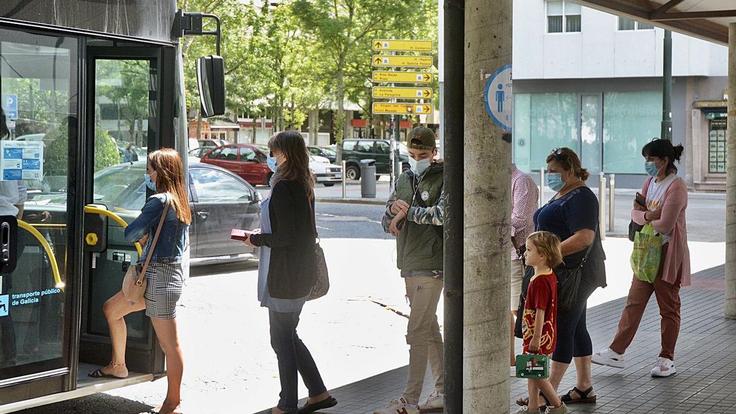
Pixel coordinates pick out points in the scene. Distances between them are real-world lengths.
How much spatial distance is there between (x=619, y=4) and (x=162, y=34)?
5.51 meters

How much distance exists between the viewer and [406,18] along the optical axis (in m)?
38.9

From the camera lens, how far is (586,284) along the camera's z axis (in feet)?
20.7

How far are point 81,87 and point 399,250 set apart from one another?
221 centimetres

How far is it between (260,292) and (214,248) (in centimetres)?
713

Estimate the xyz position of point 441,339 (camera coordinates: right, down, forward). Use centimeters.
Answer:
(48, 86, 636)

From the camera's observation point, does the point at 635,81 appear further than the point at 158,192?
Yes

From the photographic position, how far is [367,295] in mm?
11758

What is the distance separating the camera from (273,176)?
618 centimetres

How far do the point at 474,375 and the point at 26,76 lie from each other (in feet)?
9.54

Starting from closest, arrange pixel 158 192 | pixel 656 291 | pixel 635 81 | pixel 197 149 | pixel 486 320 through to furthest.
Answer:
pixel 486 320
pixel 158 192
pixel 656 291
pixel 635 81
pixel 197 149

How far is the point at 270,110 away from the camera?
5662 cm

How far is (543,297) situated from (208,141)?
4241 cm

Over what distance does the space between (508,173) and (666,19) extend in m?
6.62

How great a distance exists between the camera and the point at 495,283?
4.64 metres

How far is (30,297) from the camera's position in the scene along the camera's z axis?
552 centimetres

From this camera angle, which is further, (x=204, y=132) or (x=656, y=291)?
(x=204, y=132)

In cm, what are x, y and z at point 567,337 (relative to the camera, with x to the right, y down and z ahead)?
(128, 83, 627)

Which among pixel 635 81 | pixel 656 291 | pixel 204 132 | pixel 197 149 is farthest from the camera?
pixel 204 132

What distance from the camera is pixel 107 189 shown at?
6422 millimetres

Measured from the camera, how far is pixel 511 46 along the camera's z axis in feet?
15.4

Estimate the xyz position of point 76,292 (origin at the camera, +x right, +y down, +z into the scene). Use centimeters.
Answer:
(-172, 51, 577)

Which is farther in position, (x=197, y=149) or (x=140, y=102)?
(x=197, y=149)
